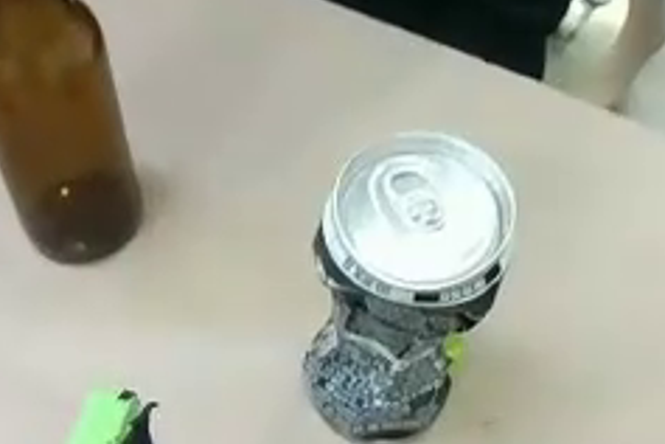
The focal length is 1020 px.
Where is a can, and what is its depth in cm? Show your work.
Location: (416, 217)
Edge pixels: (319, 260), (486, 316)
Span in the image = √((486 − 319)² + (316 − 260)²) = 176 px
Real span ≈ 5.5 cm
Depth = focal length × real span / span in the image = 1020 × 5.5 / 176 = 31.9 cm
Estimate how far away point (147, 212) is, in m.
0.443
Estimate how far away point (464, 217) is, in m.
0.300
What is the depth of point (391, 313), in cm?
30.6
